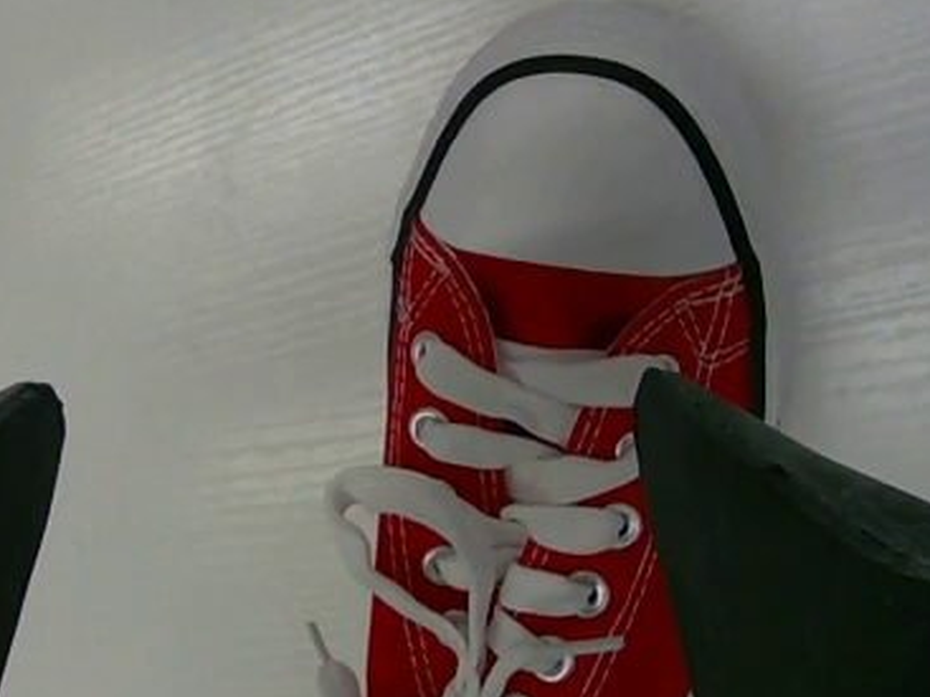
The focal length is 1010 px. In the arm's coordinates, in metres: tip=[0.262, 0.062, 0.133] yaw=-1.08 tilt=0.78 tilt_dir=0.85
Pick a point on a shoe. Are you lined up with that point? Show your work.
Shoe: pixel (573, 259)
Where the gripper would land, going straight down: (456, 314)
Error right in the image ≈ 0.024 m
Error up in the image ≈ 0.012 m
Image right, in the arm's axes = (cos(yaw), sin(yaw)) = (cos(-1.08), sin(-1.08)) = (0.471, -0.882)
Image up, in the arm's axes = (-sin(yaw), cos(yaw)) = (0.882, 0.471)
Move = error right * image right + error up * image up = 0.024 * (0.471, -0.882) + 0.012 * (0.882, 0.471) = (0.022, -0.016) m
Goal = tip + move = (0.262, 0.062) + (0.022, -0.016) = (0.284, 0.046) m
Length of the move = sqrt(0.022^2 + (-0.016)^2) = 0.027 m
Lined up (within 0.02 m)? 0.027 >= 0.02, so no
